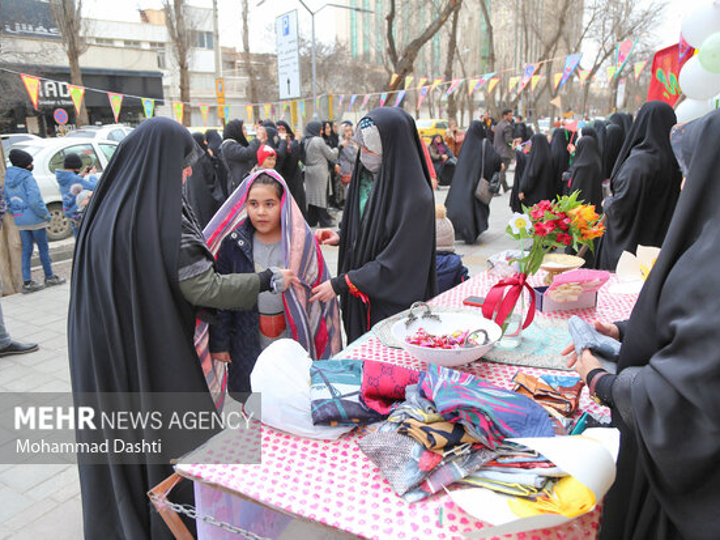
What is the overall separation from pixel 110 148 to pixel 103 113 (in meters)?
24.3

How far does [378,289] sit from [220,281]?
91cm

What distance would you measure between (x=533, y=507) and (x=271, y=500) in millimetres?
670

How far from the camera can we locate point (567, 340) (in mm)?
2271

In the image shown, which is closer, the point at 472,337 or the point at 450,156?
the point at 472,337

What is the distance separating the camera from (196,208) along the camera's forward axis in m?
6.57

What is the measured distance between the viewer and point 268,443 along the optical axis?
1595 mm

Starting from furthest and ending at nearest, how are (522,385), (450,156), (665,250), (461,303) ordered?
1. (450,156)
2. (461,303)
3. (522,385)
4. (665,250)

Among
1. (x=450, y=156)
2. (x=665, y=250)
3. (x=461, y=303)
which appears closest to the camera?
(x=665, y=250)

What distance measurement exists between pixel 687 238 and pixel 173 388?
190 centimetres

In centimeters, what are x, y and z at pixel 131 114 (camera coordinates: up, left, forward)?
(936, 1373, 3106)

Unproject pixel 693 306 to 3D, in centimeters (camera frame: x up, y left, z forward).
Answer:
(-8, -70, 104)

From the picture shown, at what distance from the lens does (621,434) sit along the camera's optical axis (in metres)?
1.34

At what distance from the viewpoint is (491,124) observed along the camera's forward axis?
54.6 ft

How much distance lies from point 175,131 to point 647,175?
3761 millimetres

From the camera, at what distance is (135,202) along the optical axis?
2.02 metres

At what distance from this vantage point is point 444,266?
12.8 ft

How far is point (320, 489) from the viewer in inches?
54.6

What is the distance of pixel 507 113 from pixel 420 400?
45.2 feet

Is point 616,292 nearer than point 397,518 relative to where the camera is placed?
No

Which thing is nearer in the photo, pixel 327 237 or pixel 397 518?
pixel 397 518

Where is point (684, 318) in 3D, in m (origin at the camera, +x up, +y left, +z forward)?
(-0.10, -0.69, 1.06)

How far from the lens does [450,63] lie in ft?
60.8
